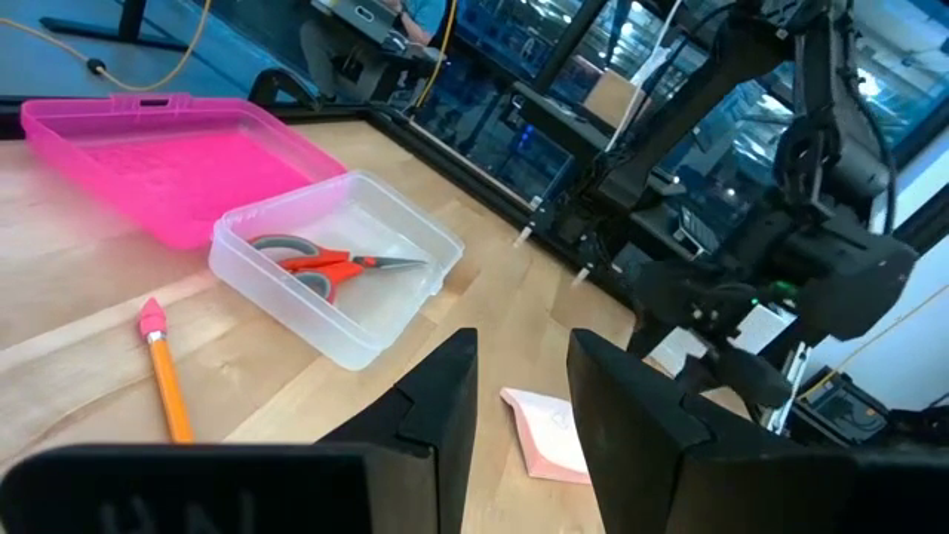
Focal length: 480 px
With image x growing to the right, if the target is the orange pencil seen at column 153, row 327 and the gripper is at the red-handled scissors seen at column 323, row 267, is the error (target x minus gripper x) negative or positive?
A: negative
B: positive
A
In the picture, is moving to the orange pencil seen at column 153, row 327 from the centre a move away from or towards the left edge?
A: away from
B: towards
B
If the red-handled scissors seen at column 323, row 267 were pushed to the right in the image, would it end up nearer the photo's centre?
A: yes
B: no
A
